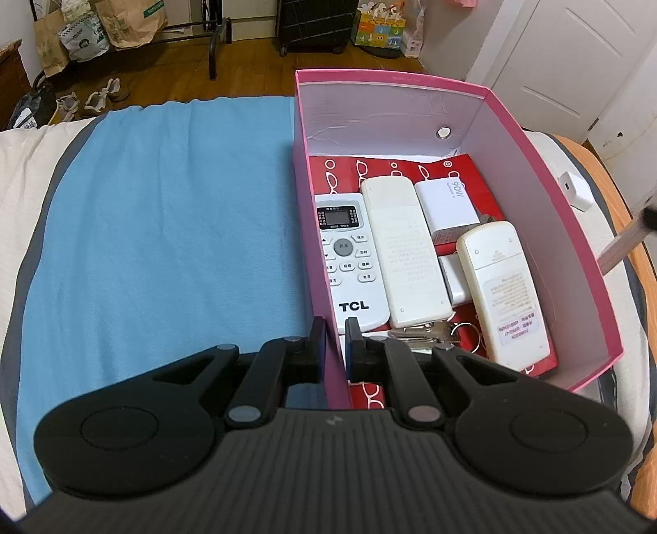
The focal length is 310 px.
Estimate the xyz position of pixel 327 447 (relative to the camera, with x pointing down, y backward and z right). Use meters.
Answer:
(0.037, -0.052, -0.001)

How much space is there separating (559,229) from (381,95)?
0.201 meters

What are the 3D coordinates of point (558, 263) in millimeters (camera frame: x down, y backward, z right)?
(5, -209, 189)

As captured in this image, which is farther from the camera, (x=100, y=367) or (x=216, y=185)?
(x=216, y=185)

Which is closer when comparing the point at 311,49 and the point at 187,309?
the point at 187,309

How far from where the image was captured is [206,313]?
0.228 meters

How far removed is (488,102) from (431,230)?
0.160 m

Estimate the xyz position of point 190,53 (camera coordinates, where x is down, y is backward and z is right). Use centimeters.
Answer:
(-98.1, -112.0, -68.7)

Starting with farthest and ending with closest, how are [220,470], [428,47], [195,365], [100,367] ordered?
1. [428,47]
2. [100,367]
3. [195,365]
4. [220,470]

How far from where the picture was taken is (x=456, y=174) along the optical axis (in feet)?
0.988

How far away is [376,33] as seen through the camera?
1268 millimetres

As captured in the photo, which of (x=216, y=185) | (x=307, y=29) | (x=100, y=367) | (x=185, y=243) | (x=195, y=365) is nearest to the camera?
(x=195, y=365)

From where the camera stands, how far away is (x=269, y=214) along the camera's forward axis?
0.913 feet

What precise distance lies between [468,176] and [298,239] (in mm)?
191

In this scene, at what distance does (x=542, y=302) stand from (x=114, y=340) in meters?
0.373

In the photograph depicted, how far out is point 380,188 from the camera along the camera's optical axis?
27.0 cm

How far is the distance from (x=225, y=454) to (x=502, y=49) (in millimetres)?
1423

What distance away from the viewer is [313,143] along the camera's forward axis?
29.5cm

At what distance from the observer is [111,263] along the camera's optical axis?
230 mm

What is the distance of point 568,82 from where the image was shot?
3.225ft

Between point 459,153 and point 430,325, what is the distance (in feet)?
0.719

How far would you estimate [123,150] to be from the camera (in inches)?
11.54

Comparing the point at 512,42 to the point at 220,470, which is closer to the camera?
the point at 220,470
